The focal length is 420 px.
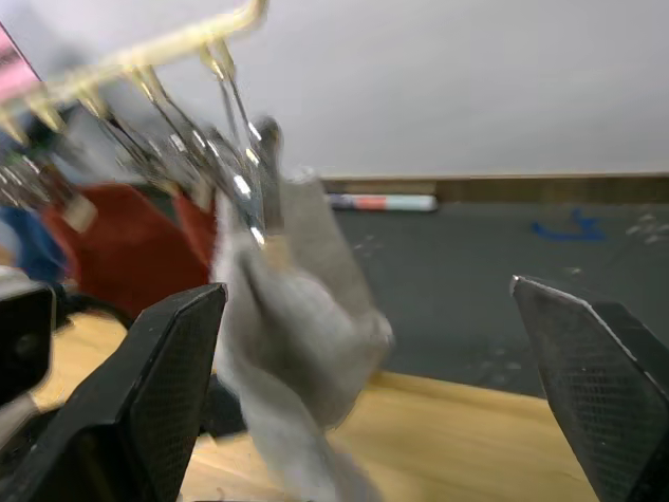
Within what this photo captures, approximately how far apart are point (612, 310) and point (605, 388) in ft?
0.046

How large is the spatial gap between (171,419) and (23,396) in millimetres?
120

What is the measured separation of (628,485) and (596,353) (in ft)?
0.067

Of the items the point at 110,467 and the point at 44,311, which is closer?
the point at 110,467

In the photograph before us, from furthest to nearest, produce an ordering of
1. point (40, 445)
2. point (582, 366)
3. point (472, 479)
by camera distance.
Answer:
point (472, 479) → point (582, 366) → point (40, 445)

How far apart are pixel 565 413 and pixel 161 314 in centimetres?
8.2

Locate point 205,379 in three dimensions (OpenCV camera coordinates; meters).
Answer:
(-0.028, 0.028, 0.091)

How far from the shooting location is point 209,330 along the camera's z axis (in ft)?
0.306

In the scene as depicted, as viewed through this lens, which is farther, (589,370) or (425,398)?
(425,398)

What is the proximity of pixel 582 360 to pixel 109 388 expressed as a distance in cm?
8.1

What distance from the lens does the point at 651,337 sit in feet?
0.223

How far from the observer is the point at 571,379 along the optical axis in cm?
7.9

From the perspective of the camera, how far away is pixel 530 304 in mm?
95

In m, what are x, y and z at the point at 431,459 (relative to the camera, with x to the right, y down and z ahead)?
(0.064, 0.138, 0.272)

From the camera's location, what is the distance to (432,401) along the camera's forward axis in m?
0.293

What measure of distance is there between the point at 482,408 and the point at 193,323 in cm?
25.2

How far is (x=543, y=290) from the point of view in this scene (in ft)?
0.288

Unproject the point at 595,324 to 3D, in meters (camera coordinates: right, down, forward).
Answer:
(0.046, 0.013, 0.072)

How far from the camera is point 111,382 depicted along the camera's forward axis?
0.062m

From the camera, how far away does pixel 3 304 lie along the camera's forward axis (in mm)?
131

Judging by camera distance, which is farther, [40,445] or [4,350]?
[4,350]

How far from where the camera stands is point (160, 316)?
7.7 centimetres

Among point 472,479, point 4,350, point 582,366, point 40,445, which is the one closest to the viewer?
point 40,445
